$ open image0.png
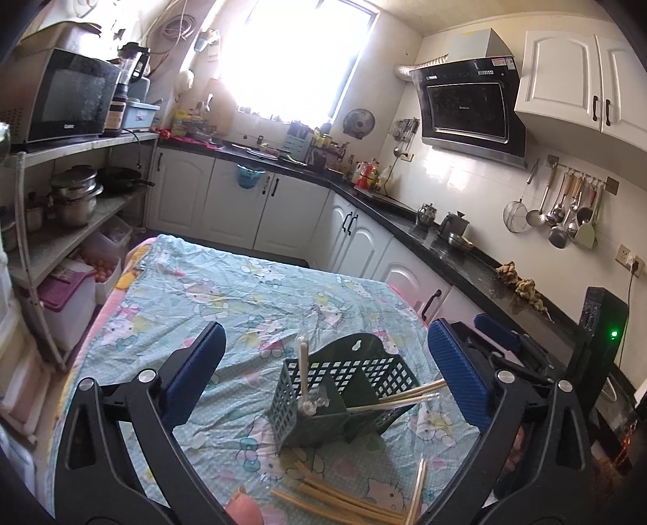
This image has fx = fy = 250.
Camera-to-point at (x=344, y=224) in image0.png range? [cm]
142.4 cm.
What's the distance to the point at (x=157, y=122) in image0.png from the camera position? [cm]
125.2 cm.
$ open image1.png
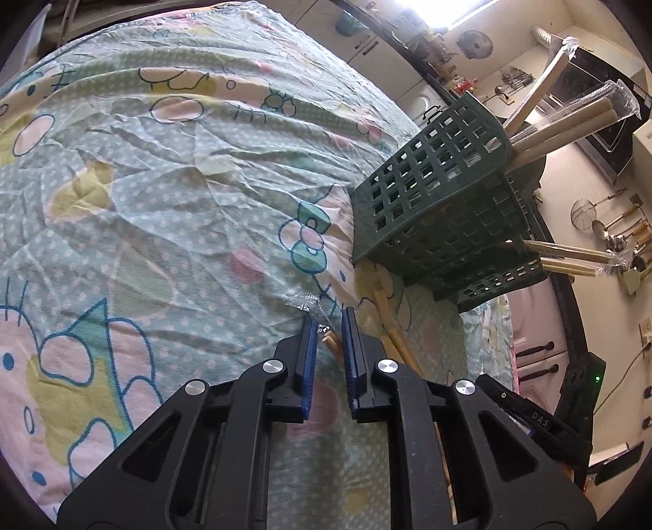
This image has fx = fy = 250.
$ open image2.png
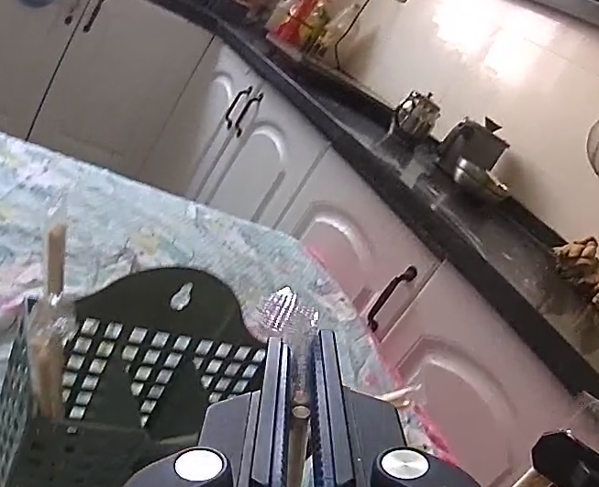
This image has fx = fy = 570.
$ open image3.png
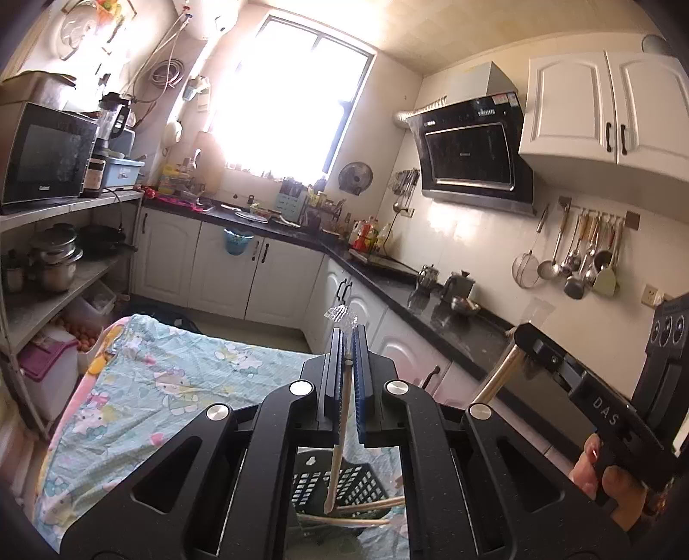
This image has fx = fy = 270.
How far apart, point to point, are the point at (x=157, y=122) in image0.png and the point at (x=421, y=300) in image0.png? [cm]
189.1 cm.
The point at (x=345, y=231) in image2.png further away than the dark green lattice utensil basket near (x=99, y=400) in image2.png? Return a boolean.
True
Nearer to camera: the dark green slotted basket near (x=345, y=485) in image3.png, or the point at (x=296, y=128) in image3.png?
The dark green slotted basket near (x=345, y=485) in image3.png.
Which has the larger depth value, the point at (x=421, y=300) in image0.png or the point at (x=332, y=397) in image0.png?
The point at (x=421, y=300) in image0.png.
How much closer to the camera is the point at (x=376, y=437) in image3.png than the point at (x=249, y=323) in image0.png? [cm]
38.2 cm.
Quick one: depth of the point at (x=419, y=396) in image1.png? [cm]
6.1 cm.
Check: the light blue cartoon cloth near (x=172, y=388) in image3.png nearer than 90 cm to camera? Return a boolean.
True
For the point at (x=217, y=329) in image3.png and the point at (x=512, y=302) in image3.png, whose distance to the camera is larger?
The point at (x=217, y=329) in image3.png.
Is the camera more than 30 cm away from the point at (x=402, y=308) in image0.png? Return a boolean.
True
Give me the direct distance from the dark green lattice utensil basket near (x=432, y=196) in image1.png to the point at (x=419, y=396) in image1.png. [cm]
10.1 cm.
